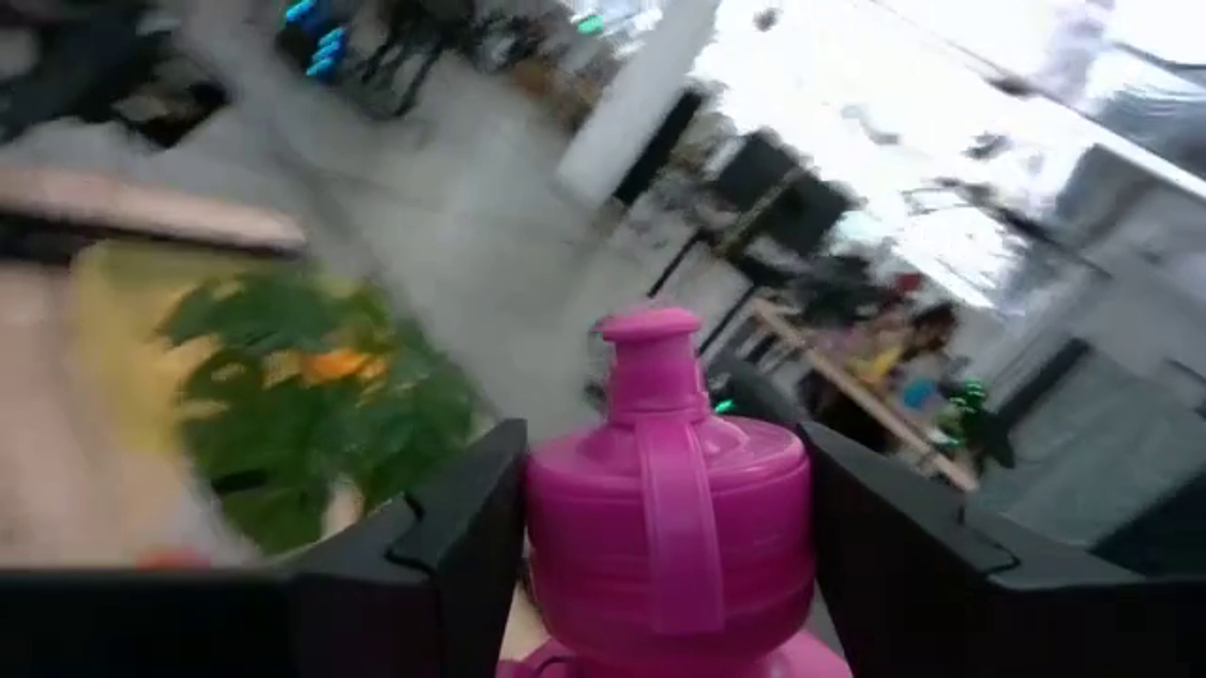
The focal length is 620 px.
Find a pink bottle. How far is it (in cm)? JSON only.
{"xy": [671, 490], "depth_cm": 8.1}
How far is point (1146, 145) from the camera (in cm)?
389.2
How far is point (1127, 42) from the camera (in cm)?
386.1
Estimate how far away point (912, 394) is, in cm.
297.2
